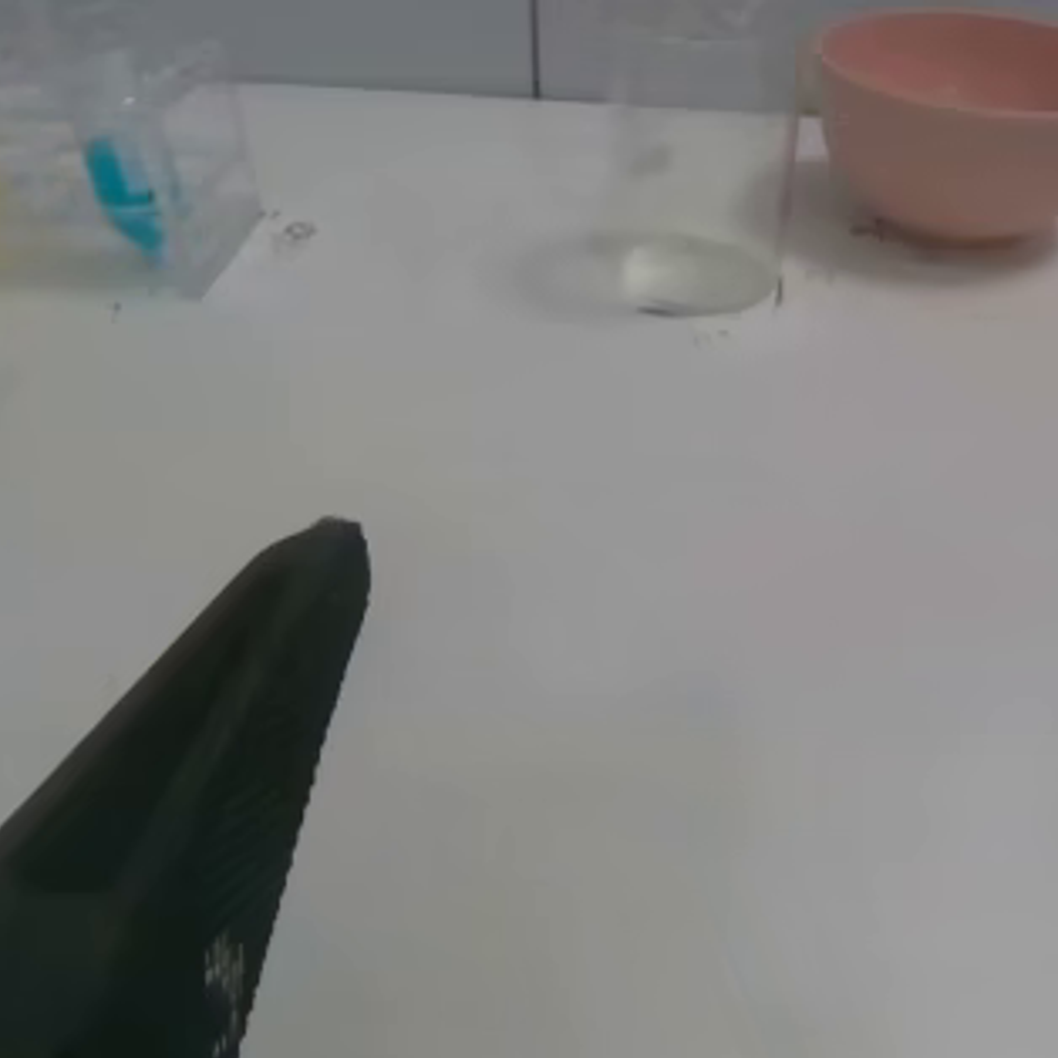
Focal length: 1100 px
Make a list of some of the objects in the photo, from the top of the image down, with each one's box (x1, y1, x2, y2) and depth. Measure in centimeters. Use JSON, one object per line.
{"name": "clear glass beaker", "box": [606, 20, 799, 317], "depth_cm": 39.6}
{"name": "tube with blue liquid", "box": [74, 51, 175, 263], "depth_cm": 41.1}

